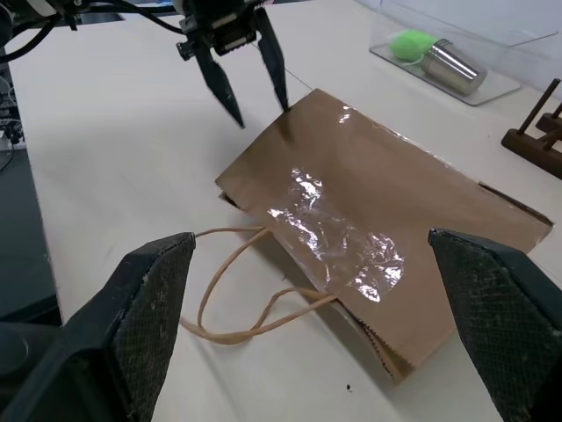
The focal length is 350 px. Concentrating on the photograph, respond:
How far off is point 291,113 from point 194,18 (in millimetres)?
106

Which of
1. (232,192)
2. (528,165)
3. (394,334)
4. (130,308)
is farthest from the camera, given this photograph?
(528,165)

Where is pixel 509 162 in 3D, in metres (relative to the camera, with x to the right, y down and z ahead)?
(0.295, -0.061, 0.435)

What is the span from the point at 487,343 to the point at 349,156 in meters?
0.215

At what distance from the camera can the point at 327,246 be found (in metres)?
0.248

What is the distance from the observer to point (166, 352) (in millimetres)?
77

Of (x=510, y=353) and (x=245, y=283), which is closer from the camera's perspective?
(x=510, y=353)

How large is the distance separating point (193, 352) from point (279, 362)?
2.32 inches

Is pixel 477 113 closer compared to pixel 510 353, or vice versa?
pixel 510 353

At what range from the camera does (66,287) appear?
262 mm

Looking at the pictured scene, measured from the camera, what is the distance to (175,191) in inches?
13.32

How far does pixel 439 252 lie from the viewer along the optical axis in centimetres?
9.8

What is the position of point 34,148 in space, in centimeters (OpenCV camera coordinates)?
(-25.8, -6.6, 36.6)

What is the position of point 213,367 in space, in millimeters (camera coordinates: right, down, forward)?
(-42, 104, 230)

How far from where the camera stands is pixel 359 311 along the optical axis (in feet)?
0.718

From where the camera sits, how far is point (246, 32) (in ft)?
0.868

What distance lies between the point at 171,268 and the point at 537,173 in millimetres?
490

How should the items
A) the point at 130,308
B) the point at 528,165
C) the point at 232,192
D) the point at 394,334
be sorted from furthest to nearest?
the point at 528,165
the point at 232,192
the point at 394,334
the point at 130,308

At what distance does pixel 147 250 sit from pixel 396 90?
1.761 feet

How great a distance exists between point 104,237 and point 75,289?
5.1 centimetres

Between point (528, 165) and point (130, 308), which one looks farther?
point (528, 165)

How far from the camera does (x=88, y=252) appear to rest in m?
0.285

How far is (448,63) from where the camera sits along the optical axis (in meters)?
0.540
